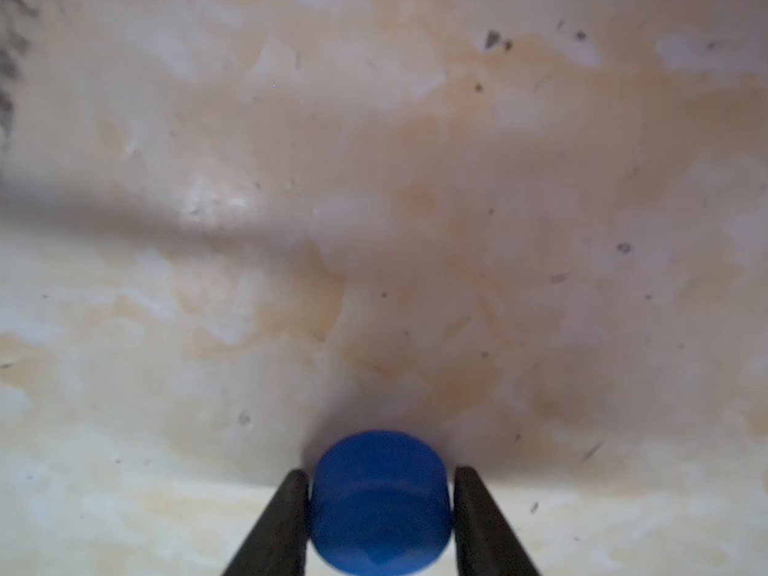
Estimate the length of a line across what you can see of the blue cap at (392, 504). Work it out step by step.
Physical span: about 3.0 cm
Edges: (310, 504), (449, 504)
Span in pixels = 449 - 310 = 139 px
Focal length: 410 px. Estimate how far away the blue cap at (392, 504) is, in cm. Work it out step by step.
Distance from the camera = focal length * physical span / span in pixels = 410 * 3.0 / 139 = 8.8 cm
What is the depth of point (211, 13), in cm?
6.0
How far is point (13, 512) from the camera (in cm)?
10.2
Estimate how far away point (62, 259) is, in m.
0.075
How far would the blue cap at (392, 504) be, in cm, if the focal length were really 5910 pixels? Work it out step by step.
Distance from the camera = focal length * physical span / span in pixels = 5910 * 3.0 / 139 = 127.6 cm
